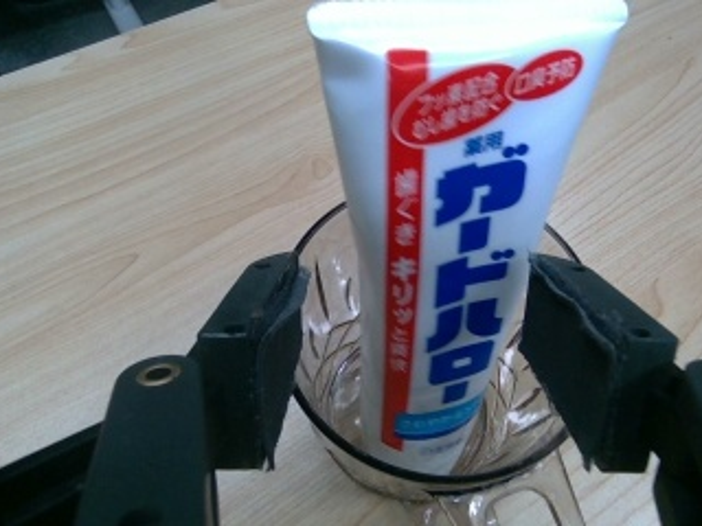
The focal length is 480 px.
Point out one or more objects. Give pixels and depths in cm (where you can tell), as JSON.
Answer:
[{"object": "glass cup", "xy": [336, 329]}, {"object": "toothpaste tube", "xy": [457, 220], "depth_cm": 9.8}]

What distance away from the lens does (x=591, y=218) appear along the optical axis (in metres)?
0.245

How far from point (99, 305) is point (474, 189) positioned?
0.195 meters

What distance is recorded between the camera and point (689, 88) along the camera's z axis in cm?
29.4

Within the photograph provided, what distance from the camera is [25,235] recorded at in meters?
0.245

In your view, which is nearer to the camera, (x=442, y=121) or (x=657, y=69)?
(x=442, y=121)

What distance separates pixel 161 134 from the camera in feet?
0.918

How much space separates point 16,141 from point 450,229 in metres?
0.285

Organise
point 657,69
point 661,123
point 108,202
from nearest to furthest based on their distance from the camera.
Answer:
point 108,202 → point 661,123 → point 657,69

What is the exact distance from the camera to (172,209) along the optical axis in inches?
9.95

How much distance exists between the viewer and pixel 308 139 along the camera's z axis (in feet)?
0.907

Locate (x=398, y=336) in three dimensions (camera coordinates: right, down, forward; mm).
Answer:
(11, 18, 114)

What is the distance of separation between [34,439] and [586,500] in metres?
0.220

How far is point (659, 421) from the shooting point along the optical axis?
0.070 m

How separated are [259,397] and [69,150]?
0.857 ft

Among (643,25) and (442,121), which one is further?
(643,25)

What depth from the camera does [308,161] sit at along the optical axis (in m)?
0.268

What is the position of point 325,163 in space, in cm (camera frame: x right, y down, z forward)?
(-1.4, -5.6, 26.7)
